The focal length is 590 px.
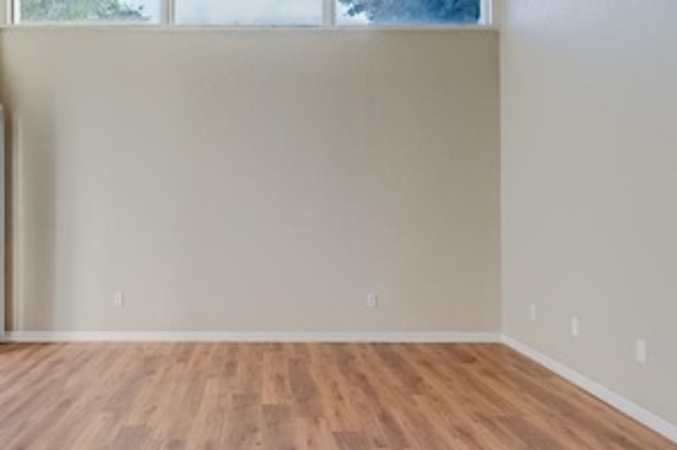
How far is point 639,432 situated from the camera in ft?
9.70

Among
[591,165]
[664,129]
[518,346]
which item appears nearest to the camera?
[664,129]

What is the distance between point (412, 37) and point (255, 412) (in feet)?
11.2

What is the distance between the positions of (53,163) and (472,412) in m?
4.06

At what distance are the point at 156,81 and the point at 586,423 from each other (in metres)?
4.27

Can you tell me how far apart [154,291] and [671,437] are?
4047 millimetres

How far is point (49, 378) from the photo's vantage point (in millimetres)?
4137

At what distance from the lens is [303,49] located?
514cm

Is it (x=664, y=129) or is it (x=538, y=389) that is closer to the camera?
(x=664, y=129)

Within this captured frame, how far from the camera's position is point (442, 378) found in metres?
4.07

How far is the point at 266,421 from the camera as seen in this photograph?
324cm

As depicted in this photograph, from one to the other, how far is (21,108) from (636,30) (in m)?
4.84

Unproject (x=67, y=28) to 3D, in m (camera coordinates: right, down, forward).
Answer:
(-2.33, -1.71, 5.16)

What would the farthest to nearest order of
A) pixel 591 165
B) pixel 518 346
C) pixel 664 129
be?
1. pixel 518 346
2. pixel 591 165
3. pixel 664 129

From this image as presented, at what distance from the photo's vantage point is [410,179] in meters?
5.17

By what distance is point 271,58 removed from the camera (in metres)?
5.16

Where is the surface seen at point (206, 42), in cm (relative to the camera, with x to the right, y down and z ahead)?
(-114, -161, 516)

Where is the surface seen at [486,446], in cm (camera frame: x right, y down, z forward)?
(72, 108, 285)

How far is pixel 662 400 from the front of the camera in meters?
2.91

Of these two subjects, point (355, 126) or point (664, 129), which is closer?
point (664, 129)

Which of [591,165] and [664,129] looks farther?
[591,165]

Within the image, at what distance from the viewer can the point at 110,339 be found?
5.22 meters

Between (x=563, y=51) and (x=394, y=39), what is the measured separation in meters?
1.65
